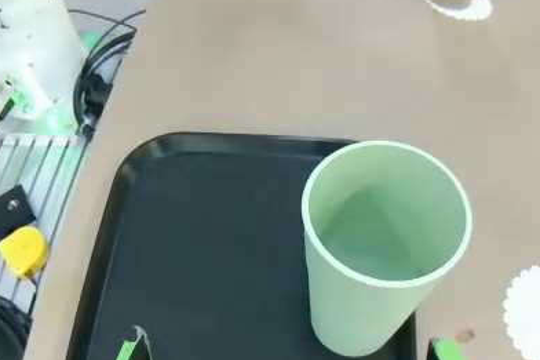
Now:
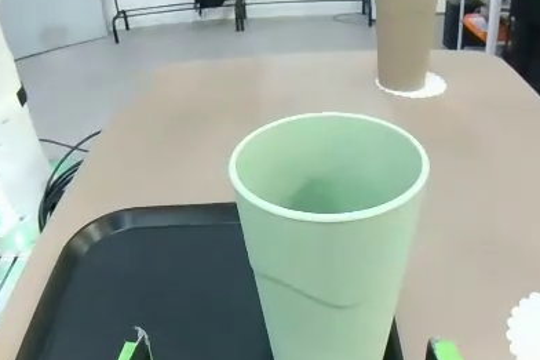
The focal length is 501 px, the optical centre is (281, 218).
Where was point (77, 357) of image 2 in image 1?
[135, 291]
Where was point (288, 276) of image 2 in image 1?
[340, 302]
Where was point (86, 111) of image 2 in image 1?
out of view
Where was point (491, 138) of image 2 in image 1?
[526, 83]
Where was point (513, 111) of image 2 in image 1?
out of view
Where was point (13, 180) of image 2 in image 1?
[46, 66]
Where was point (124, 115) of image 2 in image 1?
[163, 7]
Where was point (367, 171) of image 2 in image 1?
[414, 194]
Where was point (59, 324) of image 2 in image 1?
[115, 255]
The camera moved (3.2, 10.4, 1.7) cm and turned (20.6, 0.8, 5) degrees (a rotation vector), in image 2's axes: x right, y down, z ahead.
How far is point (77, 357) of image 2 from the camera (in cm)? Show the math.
Same point in image 1: (135, 291)
Lens distortion: too large to triangulate
Depth by eye ≈ 32.6 cm
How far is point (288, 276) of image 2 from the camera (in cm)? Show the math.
Same point in image 1: (340, 302)
Lens distortion: small
With the camera's turn undone = (340, 302) rotated by (-20.6, -0.8, -5) degrees = (357, 502)
Disparity in y = 502 - 276 = 226 px
Pixels from centre = 502 - 218 = 284 px
Depth = (focal length · move down - pixels from centre · move ahead) / disparity = (501 · 10.4 - 284 · 1.7) / 226 = (5210.4 - 482.8) / 226 = 4727.6 / 226 = 20.9 cm
